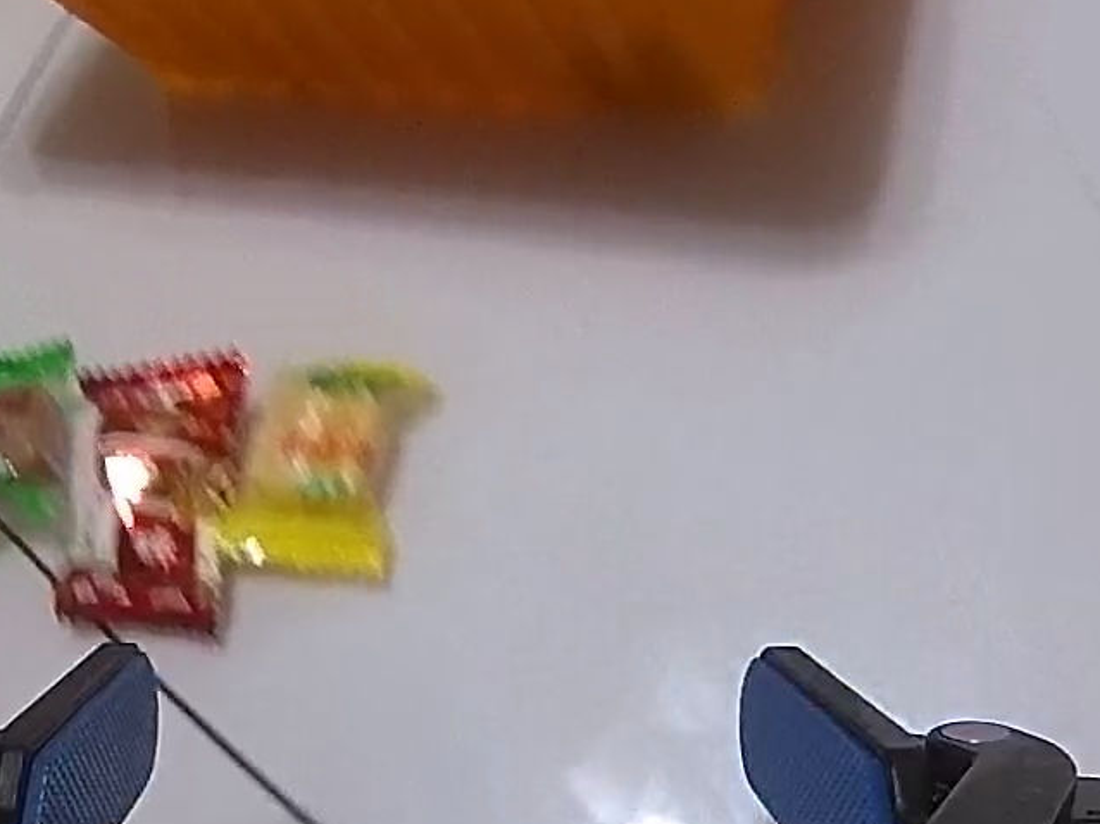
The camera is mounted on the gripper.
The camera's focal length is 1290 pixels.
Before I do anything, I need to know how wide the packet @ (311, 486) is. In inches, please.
1in
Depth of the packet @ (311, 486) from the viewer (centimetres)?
23cm
